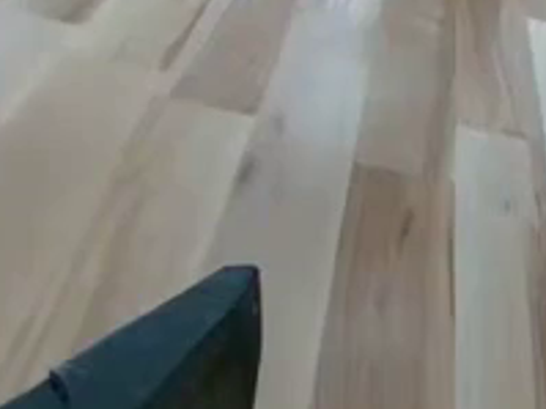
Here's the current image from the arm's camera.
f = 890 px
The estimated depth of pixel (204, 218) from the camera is 13 inches.
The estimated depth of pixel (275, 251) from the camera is 13 inches.
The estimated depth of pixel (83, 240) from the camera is 12 inches.
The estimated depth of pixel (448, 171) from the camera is 15 inches.
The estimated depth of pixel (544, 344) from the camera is 12 inches.
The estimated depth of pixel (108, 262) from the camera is 12 inches.
